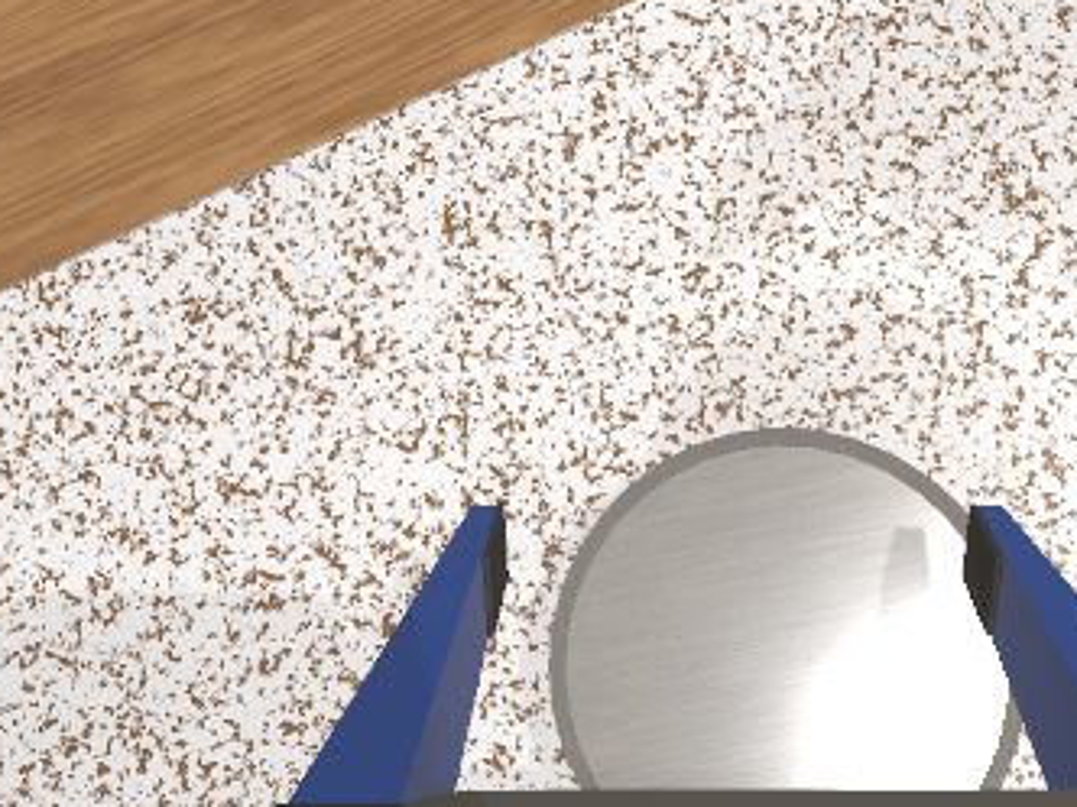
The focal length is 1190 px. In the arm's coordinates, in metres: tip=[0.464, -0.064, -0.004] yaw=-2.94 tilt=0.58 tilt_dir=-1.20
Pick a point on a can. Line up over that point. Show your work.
Can: pixel (780, 630)
Where the gripper would land: (746, 547)
Gap right in the image ≈ 0.005 m
Gap up in the image ≈ -0.014 m
Image right, in the arm's axes = (cos(yaw), sin(yaw)) = (cos(-2.94), sin(-2.94)) = (-0.980, -0.200)
Image up, in the arm's axes = (-sin(yaw), cos(yaw)) = (0.200, -0.980)
Move = gap right × image right + gap up × image up = 0.005 × (-0.980, -0.200) + (-0.014) × (0.200, -0.980) = (-0.008, 0.013) m
Target = tip + move = (0.464, -0.064) + (-0.008, 0.013) = (0.456, -0.051) m
Distance to move = √((-0.008)² + 0.013²) = 0.015 m
Lined up to begin with (within 0.02 m)? 0.015 < 0.02, so yes
